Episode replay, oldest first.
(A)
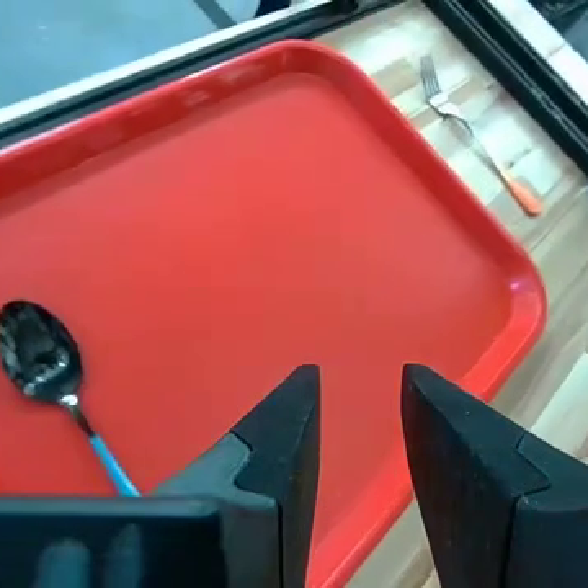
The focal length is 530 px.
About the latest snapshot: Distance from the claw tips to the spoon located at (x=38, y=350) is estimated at 26.4 centimeters.
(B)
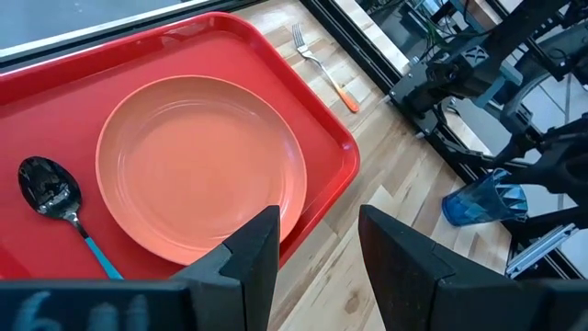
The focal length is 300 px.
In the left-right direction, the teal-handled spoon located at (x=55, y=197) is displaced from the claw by 24.4 centimeters left.
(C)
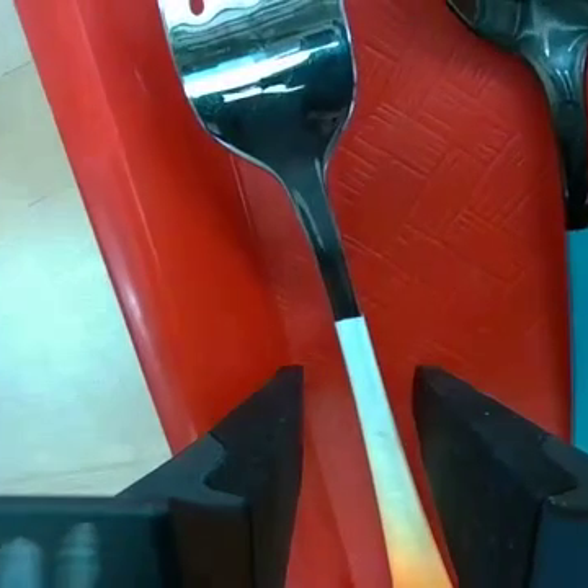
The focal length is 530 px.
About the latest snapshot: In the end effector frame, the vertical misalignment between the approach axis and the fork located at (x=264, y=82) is 5.9 centimeters up.
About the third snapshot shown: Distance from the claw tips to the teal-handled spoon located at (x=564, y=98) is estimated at 6.5 centimeters.
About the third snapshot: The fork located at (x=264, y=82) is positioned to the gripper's left.
